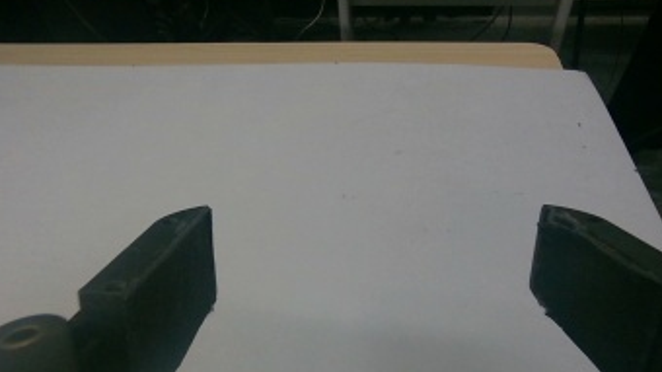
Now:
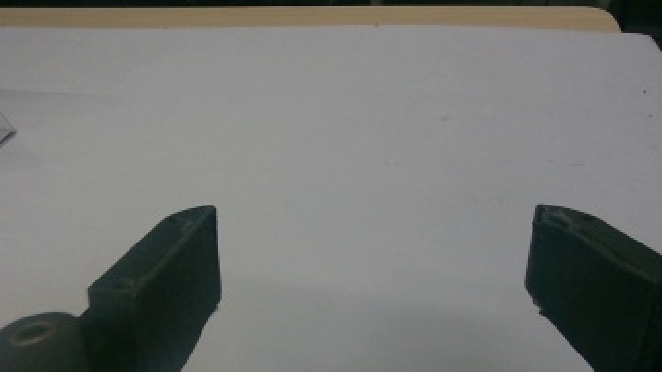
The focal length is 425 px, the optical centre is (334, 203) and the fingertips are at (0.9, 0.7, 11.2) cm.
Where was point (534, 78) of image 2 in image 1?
[482, 113]
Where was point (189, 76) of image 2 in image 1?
[158, 113]
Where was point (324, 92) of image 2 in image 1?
[286, 127]
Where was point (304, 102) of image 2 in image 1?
[268, 136]
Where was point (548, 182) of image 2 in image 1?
[492, 210]
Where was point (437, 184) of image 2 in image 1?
[391, 214]
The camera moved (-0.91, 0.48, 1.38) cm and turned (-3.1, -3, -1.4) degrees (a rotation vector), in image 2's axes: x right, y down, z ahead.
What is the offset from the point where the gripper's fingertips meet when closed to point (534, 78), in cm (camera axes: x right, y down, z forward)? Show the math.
Same point in image 1: (482, 113)
Lens distortion: small
Corrected for the turn = (482, 113) rotated by (3.1, 3, 1.4) degrees = (512, 91)
Parallax in x = 512 - 534 = -22 px
Pixels from centre = 512 - 334 = 178 px
Depth = (focal length · move right - pixels from centre · move ahead) / parallax = (425 · (-0.91) - 178 · 1.38) / (-22) = (-386.75 - 245.64) / (-22) = -632.39 / (-22) = 28.7 cm
Right of the camera = (x - centre x) · depth / focal length = (534 - 334) · 28.7 / 425 = 13.5 cm
Down from the camera = (y - centre y) · depth / focal length = (78 - 203) · 28.7 / 425 = -8.4 cm
From the fingertips = (right, down, depth) - fingertips = (13.5, -8.4, 28.7) - (0.9, 0.7, 11.2) = (12.6, -9.1, 17.5) cm
Between the fingers? no
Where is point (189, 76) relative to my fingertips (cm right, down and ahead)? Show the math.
Same point in image 1: (158, 113)
Lens distortion: small, but there's too little parallax to triangulate reliably
Estimated depth ≈ 32.9 cm
Right of the camera = (x - centre x) · depth / focal length = (189 - 334) · 32.9 / 425 = -11.2 cm
Down from the camera = (y - centre y) · depth / focal length = (76 - 203) · 32.9 / 425 = -9.8 cm
From the fingertips = (right, down, depth) - fingertips = (-11.2, -9.8, 32.9) - (0.9, 0.7, 11.2) = (-12.1, -10.5, 21.7) cm
Between the fingers? no
